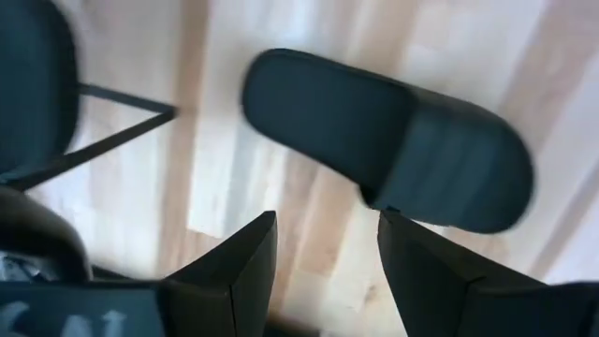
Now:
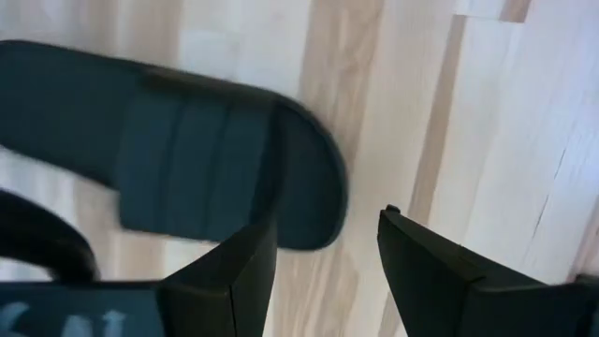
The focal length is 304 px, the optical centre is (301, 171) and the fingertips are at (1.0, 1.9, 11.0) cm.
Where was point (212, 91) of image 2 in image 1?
[460, 112]
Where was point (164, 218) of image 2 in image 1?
[414, 206]
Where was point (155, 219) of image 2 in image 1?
[407, 205]
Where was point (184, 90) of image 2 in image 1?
[447, 113]
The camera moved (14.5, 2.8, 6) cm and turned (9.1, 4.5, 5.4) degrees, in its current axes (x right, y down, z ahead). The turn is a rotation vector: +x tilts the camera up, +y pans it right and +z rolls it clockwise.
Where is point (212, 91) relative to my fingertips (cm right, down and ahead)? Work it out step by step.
Same point in image 1: (460, 112)
Lens distortion: small
Without the rotation = (460, 112) rotated by (-9.1, -4.5, -5.4) degrees = (424, 149)
Shift in x = 424 - 212 = 212 px
Pixels from centre = 424 - 301 = 123 px
Depth = (focal length × move right - pixels from centre × move ahead) / shift = (304 × 14.5 - 123 × 6) / 212 = (4408 - 738) / 212 = 3670 / 212 = 17.3 cm
Right of the camera = (x - centre x) × depth / focal length = (212 - 301) × 17.3 / 304 = -5.1 cm
Down from the camera = (y - centre y) × depth / focal length = (91 - 171) × 17.3 / 304 = -4.6 cm
Offset = (right, down, depth) - fingertips = (-5.1, -4.6, 17.3) - (1.0, 1.9, 11.0) = (-6.1, -6.5, 6.3) cm
Is that point where the fingertips would close? no
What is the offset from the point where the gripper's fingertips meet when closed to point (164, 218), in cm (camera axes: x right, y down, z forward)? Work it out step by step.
Same point in image 1: (414, 206)
Lens distortion: small
Without the rotation = (414, 206) rotated by (-9.1, -4.5, -5.4) degrees = (395, 245)
Shift in x = 395 - 164 = 231 px
Pixels from centre = 395 - 301 = 94 px
Depth = (focal length × move right - pixels from centre × move ahead) / shift = (304 × 14.5 - 94 × 6) / 231 = (4408 - 564) / 231 = 3844 / 231 = 16.6 cm
Right of the camera = (x - centre x) × depth / focal length = (164 - 301) × 16.6 / 304 = -7.5 cm
Down from the camera = (y - centre y) × depth / focal length = (218 - 171) × 16.6 / 304 = 2.6 cm
Offset = (right, down, depth) - fingertips = (-7.5, 2.6, 16.6) - (1.0, 1.9, 11.0) = (-8.5, 0.7, 5.6) cm
Is that point where the fingertips would close? no
